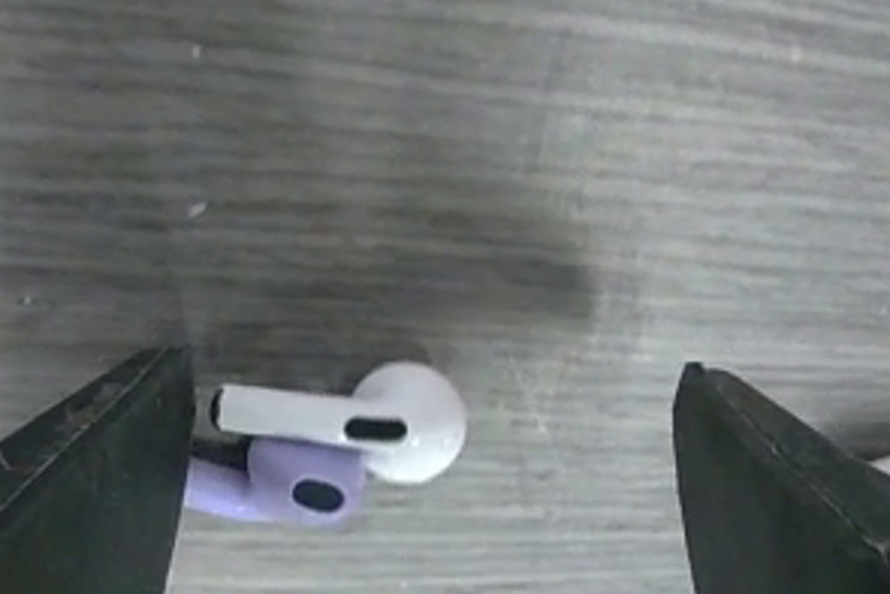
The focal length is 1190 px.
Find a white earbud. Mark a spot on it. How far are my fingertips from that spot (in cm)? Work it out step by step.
Where the fingertips would meet: at (426, 380), depth ≈ 14.9 cm
White earbud: at (405, 420), depth ≈ 14.9 cm
Forward = object depth − fingertip depth = 14.9 − 14.9 = 0.0 cm
Right of the fingertips ≈ -0.3 cm
Down from the fingertips ≈ 0.5 cm
Distance = √(forward² + right² + down²) = √(0.0² + (-0.3)² + 0.5²) = 0.6 cm
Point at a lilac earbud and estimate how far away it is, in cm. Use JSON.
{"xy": [306, 483], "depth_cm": 14.6}
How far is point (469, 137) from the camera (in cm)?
15.1
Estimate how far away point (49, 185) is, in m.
0.138
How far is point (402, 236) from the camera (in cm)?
15.3
